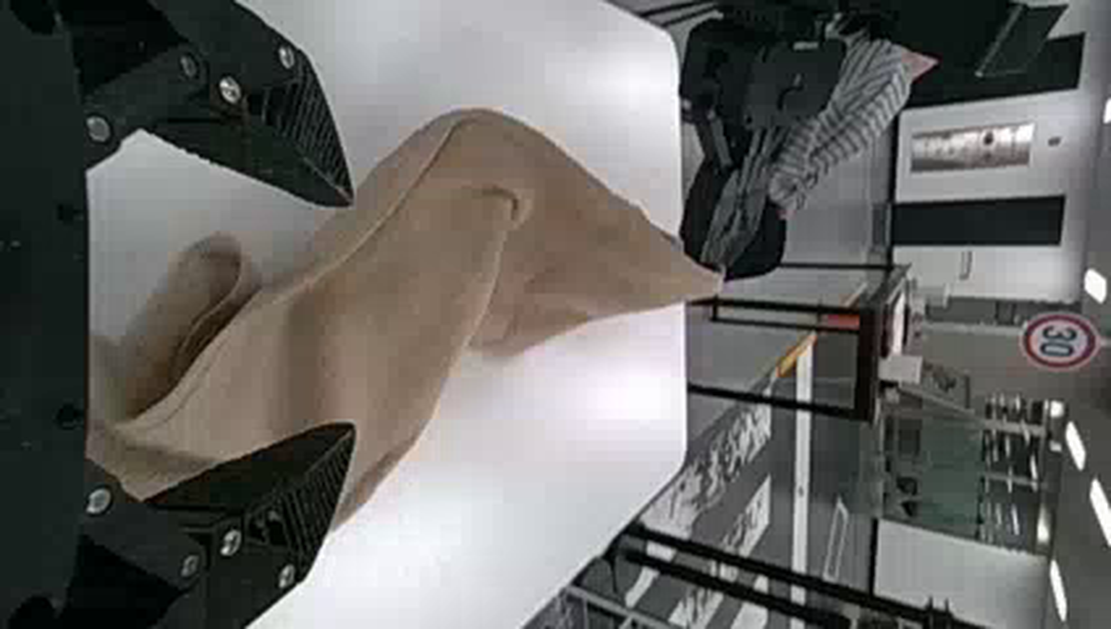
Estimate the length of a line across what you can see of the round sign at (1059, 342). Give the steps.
Actual size ≈ 43.4 cm
Edges: (1059, 313), (1059, 368)
Size in pixels = 368 - 313 = 55 px
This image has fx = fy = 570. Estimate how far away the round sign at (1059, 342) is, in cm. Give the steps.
Distance = focal length × actual size / size in pixels = 570 × 43.4 / 55 = 449.8 cm
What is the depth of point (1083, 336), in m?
4.346
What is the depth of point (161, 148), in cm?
28.5
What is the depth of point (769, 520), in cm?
445.8
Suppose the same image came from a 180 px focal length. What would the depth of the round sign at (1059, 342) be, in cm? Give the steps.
Distance = focal length × actual size / size in pixels = 180 × 43.4 / 55 = 142.0 cm
